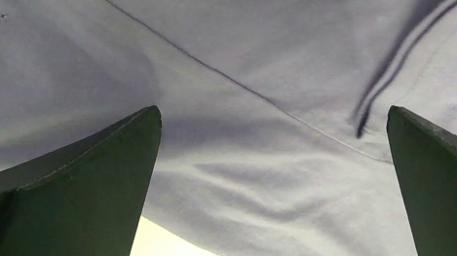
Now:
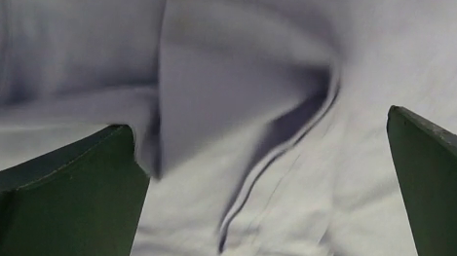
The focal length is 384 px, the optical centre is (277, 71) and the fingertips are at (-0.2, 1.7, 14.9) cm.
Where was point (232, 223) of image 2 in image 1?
[376, 101]
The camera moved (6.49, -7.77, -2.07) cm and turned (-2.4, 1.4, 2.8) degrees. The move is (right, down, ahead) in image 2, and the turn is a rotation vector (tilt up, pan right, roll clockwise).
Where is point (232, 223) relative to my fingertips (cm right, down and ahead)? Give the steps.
Same point in image 1: (376, 101)
Lens distortion: small
Without the rotation = (376, 101) rotated by (2.4, -1.4, -2.8) degrees = (367, 80)
Shift in y = 80 - 223 = -143 px
Pixels from centre = 80 - 71 = 9 px
Depth = (focal length * move down - pixels from centre * move ahead) / shift = (384 * (-7.77) - 9 * (-2.07)) / (-143) = (-2983.68 - (-18.63)) / (-143) = -2965.05 / (-143) = 20.7 cm
Right of the camera = (x - centre x) * depth / focal length = (232 - 277) * 20.7 / 384 = -2.4 cm
Down from the camera = (y - centre y) * depth / focal length = (223 - 71) * 20.7 / 384 = 8.2 cm
Offset = (right, down, depth) - fingertips = (-2.4, 8.2, 20.7) - (-0.2, 1.7, 14.9) = (-2.2, 6.5, 5.8) cm
Would closing now pinch that exact spot? no
